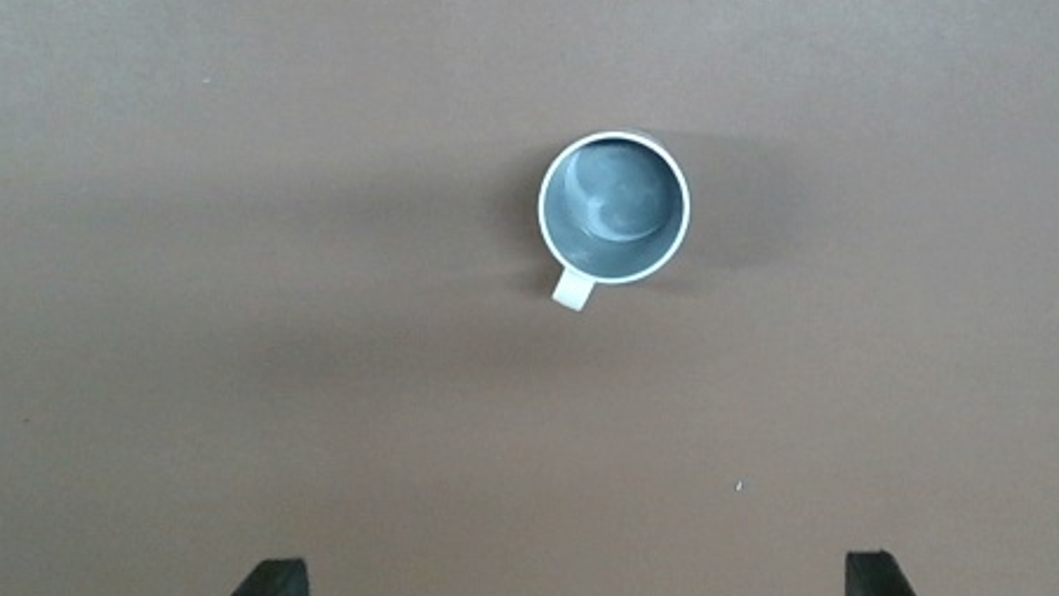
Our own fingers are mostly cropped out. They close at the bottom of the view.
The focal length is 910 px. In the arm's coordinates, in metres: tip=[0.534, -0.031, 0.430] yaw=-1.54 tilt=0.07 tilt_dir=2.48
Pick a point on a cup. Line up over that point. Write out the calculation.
Cup: pixel (613, 203)
Where the gripper would land: (649, 214)
Offset right in the picture ~ -0.023 m
Offset up in the picture ~ 0.007 m
Picture right, in the arm's axes = (cos(yaw), sin(yaw)) = (cos(-1.54), sin(-1.54)) = (0.031, -1.000)
Picture up, in the arm's axes = (-sin(yaw), cos(yaw)) = (1.000, 0.031)
Move = offset right * picture right + offset up * picture up = -0.023 * (0.031, -1.000) + 0.007 * (1.000, 0.031) = (0.006, 0.023) m
Target = tip + move = (0.534, -0.031) + (0.006, 0.023) = (0.540, -0.008) m
Distance to move = sqrt(0.006**2 + 0.023**2) = 0.024 m
Lined up already (within 0.02 m)? 0.024 >= 0.02, so no
